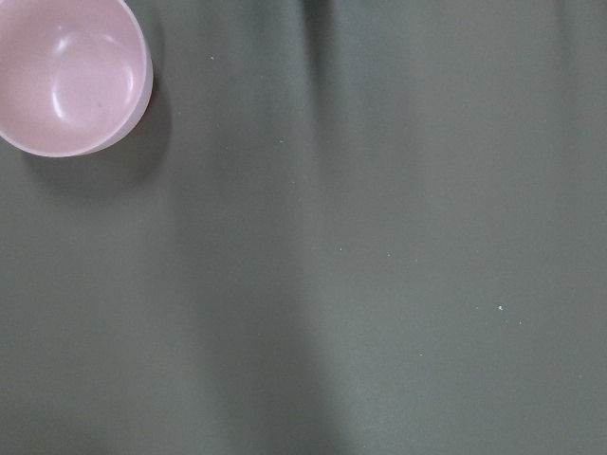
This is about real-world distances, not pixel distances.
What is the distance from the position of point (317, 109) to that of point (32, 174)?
0.25 metres

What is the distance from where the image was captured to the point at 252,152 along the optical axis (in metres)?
0.37

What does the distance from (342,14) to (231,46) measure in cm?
9.6

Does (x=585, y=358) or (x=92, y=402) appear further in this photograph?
(x=92, y=402)

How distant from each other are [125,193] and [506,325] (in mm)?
334

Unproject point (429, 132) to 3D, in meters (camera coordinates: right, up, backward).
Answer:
(0.101, 0.076, -0.357)

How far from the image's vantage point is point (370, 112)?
1.181 ft

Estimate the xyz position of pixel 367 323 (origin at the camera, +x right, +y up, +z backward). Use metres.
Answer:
(0.052, -0.080, -0.361)

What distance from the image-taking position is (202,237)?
37.0 cm

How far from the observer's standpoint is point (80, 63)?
373 millimetres

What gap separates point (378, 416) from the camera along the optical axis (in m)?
0.36

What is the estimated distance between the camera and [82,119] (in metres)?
0.37

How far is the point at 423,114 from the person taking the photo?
14.05 inches

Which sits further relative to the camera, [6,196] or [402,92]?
[6,196]

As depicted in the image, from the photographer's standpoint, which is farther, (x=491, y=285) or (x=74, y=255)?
(x=74, y=255)

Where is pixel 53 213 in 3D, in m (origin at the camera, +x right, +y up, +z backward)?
(-0.217, 0.011, -0.378)

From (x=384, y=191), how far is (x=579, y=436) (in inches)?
9.90

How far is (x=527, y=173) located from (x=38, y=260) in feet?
1.37

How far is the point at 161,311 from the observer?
1.221ft

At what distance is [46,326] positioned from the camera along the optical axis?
37.9 centimetres

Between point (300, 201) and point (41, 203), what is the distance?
0.23 meters
